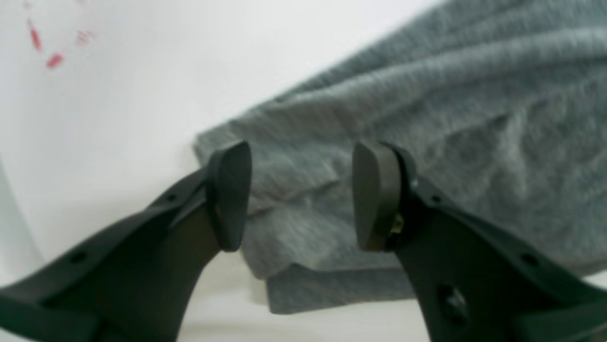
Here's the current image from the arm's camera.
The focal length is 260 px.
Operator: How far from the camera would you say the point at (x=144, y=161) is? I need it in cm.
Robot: 22.9 centimeters
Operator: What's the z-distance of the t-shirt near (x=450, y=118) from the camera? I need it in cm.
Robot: 15.2 centimeters
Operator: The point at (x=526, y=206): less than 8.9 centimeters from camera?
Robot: No
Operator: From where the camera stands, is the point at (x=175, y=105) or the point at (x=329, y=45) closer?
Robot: The point at (x=329, y=45)
